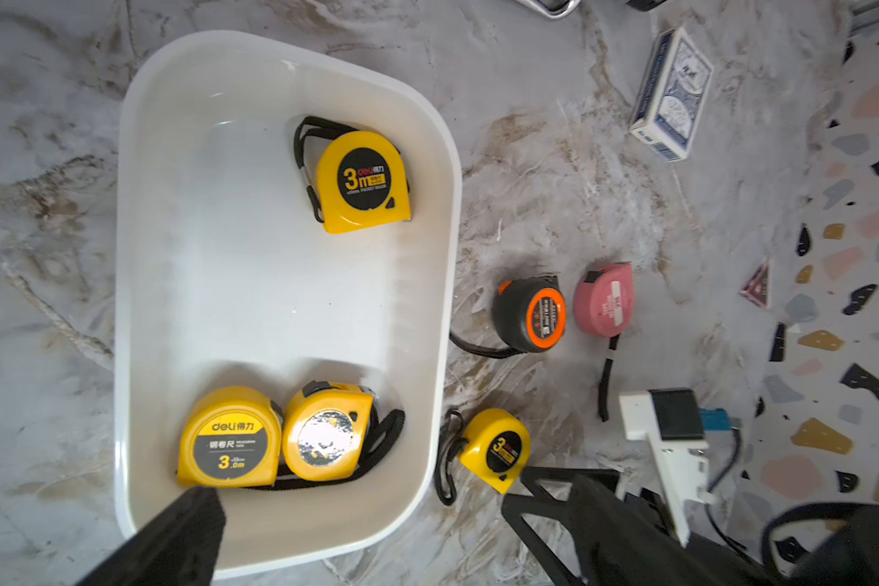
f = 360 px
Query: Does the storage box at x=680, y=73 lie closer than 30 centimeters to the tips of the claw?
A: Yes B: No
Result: B
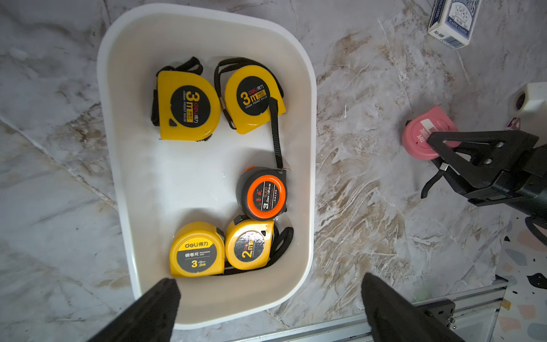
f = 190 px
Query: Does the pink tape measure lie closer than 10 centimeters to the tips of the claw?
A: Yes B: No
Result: B
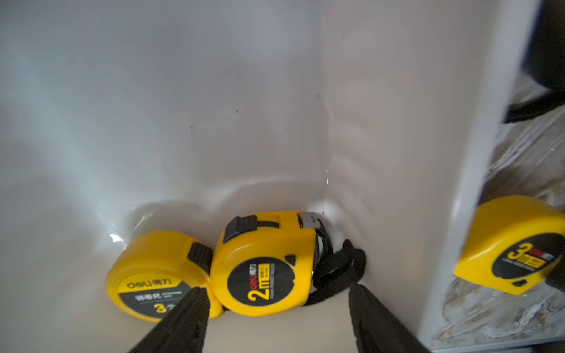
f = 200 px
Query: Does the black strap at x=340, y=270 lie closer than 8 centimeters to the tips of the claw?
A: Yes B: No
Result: A
